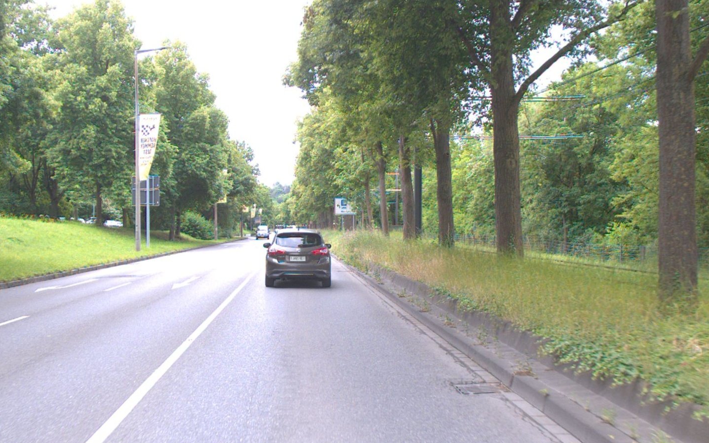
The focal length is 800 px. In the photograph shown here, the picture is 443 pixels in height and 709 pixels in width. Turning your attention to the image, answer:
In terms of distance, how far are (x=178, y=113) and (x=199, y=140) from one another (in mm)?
2900

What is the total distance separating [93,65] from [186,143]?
12.1 metres

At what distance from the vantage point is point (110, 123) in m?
57.0

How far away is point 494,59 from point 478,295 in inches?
297

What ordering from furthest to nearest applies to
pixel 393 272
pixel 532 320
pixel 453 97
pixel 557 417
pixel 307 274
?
pixel 393 272
pixel 307 274
pixel 453 97
pixel 532 320
pixel 557 417

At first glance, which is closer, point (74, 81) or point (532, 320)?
point (532, 320)

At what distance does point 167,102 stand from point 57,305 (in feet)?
179

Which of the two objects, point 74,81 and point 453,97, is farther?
point 74,81

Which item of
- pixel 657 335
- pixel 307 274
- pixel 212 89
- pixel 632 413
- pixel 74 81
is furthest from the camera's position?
pixel 212 89

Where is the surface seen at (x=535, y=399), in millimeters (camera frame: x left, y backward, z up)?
(-1648, -7387, -1545)

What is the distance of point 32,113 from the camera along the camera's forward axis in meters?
26.5

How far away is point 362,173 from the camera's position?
161ft

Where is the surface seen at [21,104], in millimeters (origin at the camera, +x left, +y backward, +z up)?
(11116, -26275, 3731)

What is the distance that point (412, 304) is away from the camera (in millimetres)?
15448

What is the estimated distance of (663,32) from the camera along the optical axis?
1043cm

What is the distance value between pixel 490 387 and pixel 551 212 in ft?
160

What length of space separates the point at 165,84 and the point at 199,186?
1032cm

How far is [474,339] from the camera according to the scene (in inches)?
412

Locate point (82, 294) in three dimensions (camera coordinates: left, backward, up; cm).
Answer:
(659, -1905, -169)

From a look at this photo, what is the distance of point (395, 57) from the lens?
22.1m

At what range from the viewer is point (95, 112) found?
181 feet

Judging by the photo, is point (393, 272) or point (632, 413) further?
point (393, 272)

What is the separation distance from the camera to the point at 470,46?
61.7 feet
